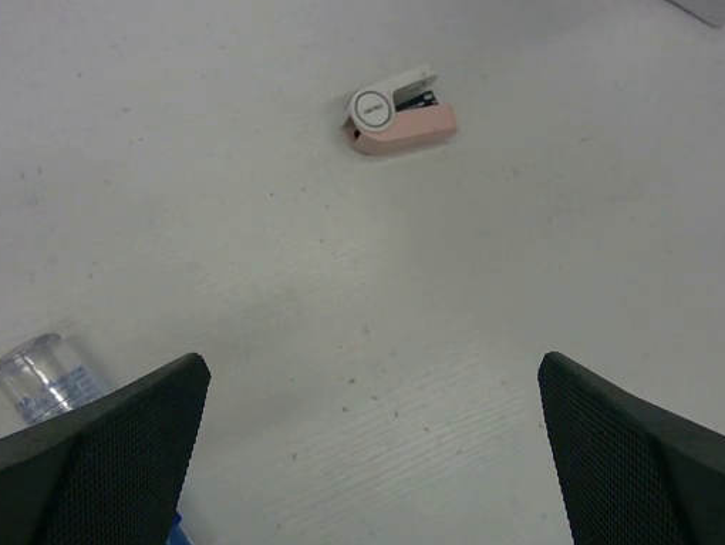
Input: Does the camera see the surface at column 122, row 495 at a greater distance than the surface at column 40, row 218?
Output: No
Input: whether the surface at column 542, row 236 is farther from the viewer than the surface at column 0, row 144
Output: Yes
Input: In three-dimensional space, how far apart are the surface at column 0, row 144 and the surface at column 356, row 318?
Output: 198 mm
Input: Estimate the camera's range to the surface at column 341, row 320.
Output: 312 mm
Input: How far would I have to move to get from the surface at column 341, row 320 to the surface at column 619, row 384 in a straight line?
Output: 190 mm
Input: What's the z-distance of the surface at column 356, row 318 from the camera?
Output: 314 mm
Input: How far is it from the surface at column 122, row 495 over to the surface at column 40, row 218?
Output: 223 mm
